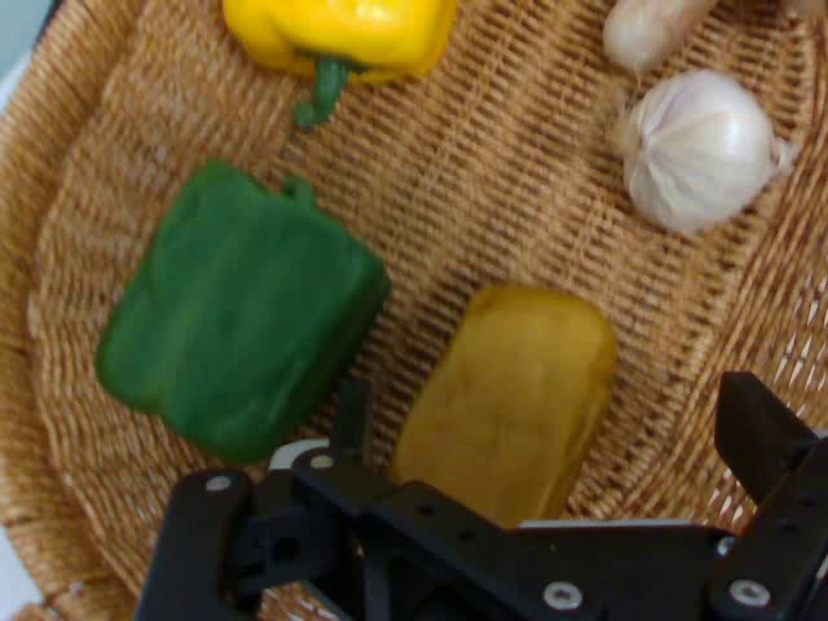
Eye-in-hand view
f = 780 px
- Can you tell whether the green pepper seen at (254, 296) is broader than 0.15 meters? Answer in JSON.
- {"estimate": false}
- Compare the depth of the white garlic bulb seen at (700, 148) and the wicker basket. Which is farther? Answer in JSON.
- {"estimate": "wicker basket"}
